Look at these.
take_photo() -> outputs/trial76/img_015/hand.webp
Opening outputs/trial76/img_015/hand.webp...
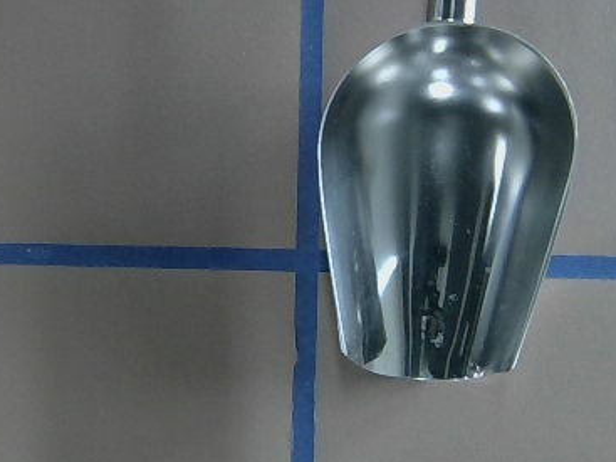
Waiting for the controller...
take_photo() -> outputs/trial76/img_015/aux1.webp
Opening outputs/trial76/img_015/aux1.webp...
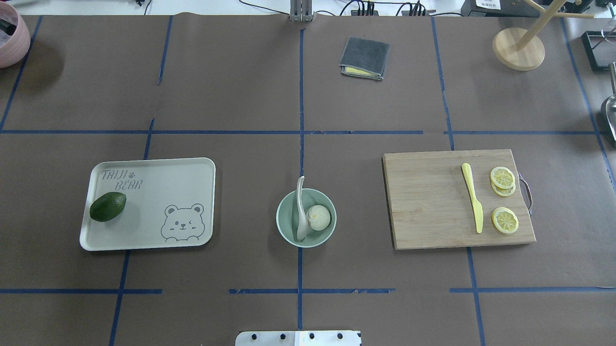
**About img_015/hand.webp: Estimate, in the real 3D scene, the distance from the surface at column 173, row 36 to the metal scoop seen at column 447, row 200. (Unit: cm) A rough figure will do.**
14 cm.

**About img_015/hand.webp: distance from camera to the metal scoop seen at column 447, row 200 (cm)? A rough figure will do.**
32 cm.

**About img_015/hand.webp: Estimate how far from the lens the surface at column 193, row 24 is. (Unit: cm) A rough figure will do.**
35 cm.

